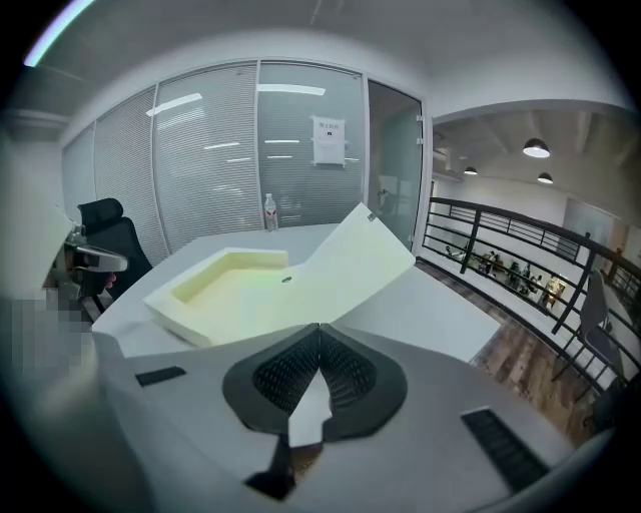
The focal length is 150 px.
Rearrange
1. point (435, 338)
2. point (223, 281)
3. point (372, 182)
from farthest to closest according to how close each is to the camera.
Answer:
point (372, 182) > point (223, 281) > point (435, 338)

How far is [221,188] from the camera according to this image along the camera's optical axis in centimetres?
116.4

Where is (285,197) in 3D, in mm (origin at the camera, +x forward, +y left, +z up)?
(1353, 329, 522)

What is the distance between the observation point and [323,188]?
1.405 metres

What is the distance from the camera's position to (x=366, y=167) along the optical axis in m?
1.407

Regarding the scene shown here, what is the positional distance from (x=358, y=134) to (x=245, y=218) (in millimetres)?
1382

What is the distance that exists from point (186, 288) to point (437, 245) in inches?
112.82

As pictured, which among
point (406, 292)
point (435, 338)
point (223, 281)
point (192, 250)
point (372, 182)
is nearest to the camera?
point (435, 338)

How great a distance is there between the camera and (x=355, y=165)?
4.549ft

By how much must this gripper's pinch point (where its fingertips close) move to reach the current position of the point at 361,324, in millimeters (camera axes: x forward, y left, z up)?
(144, -78, -72)

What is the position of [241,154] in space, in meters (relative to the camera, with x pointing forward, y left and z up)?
(1.103, 0.694, 0.867)

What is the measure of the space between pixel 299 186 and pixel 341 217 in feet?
1.723

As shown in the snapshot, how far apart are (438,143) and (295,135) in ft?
10.867

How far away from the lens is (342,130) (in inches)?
48.11

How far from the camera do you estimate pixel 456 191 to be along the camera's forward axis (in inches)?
113.24

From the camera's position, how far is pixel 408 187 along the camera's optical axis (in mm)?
1739

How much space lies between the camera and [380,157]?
5.048ft

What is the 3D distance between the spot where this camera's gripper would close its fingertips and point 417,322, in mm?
240

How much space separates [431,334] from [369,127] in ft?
5.865

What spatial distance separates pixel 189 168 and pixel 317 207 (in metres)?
1.282

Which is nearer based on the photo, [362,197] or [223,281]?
[223,281]

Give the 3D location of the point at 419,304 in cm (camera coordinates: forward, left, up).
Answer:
(28.4, -21.1, -10.9)

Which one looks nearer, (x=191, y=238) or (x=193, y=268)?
(x=193, y=268)

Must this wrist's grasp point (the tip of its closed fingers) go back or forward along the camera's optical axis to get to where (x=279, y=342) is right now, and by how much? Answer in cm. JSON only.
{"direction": "back", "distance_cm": 2.9}

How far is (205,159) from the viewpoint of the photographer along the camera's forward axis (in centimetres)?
102.5

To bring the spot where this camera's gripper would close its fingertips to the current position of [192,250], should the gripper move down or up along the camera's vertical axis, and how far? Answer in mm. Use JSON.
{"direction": "up", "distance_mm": 66}
